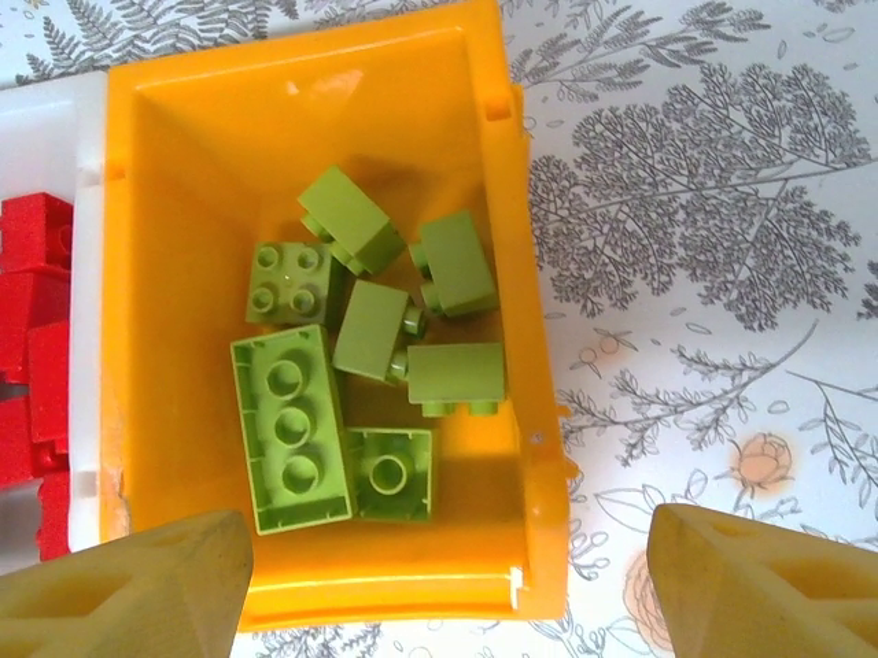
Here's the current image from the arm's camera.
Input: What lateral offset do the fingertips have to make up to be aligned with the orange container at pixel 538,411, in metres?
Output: right: 0.022 m
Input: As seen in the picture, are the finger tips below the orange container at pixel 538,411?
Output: yes
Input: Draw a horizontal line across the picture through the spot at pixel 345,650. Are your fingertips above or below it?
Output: above
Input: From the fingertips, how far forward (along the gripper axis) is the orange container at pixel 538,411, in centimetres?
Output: approximately 3.9 cm
